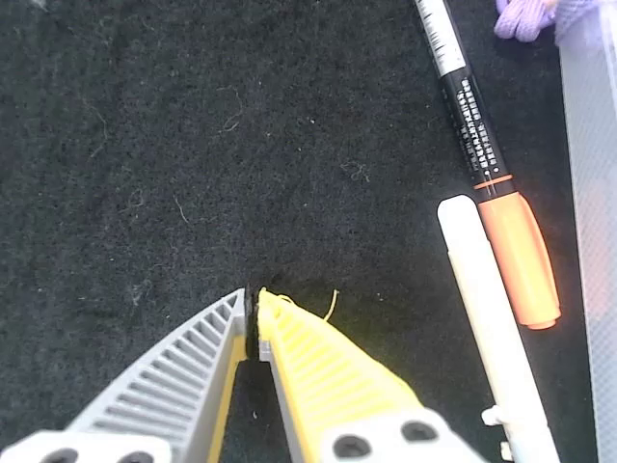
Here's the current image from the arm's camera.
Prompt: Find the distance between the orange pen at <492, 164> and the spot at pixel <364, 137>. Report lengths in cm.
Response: 4.1 cm.

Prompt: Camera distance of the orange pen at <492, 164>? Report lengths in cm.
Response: 13.9 cm.

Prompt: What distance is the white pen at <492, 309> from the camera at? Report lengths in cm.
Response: 13.3 cm.

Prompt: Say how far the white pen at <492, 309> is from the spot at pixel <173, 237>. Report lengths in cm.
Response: 10.1 cm.

